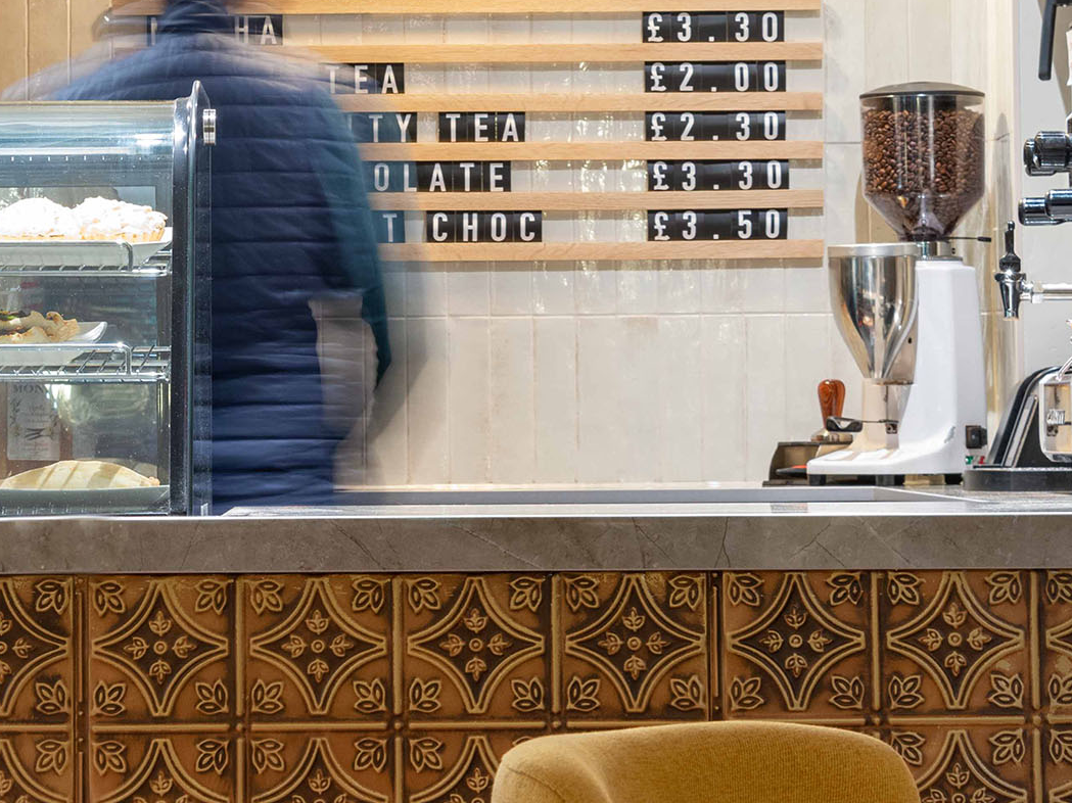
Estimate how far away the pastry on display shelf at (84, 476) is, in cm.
287.3
